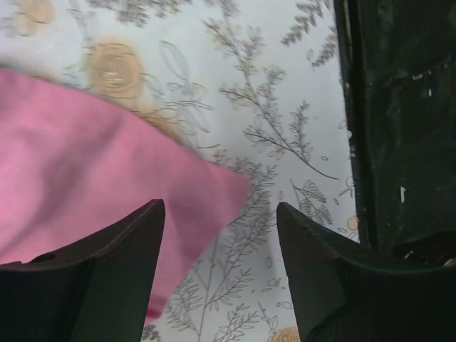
how much do we shift the wrist sideways to center the fingers on the cloth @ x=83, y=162
Report lengths in metres. Positive means right. -0.074
What's the forward offset of the cloth from the fingertips along the tool axis? Report lengths in metres. 0.019
